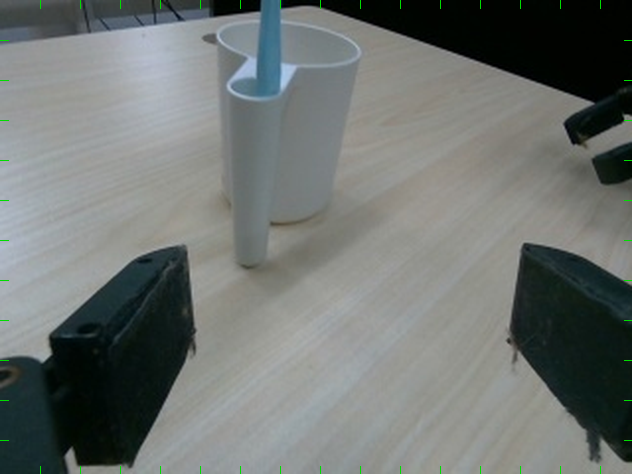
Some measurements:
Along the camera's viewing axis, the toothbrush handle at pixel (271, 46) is 15.5cm out.
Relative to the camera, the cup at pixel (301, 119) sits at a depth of 21.3cm.
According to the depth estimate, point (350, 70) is 21.3cm from the camera.
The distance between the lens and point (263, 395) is 17.7cm.
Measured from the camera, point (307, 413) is 17.3cm away.
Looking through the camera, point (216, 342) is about 19.3cm away.
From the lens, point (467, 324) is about 21.9cm away.
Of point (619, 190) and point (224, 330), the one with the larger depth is point (619, 190).
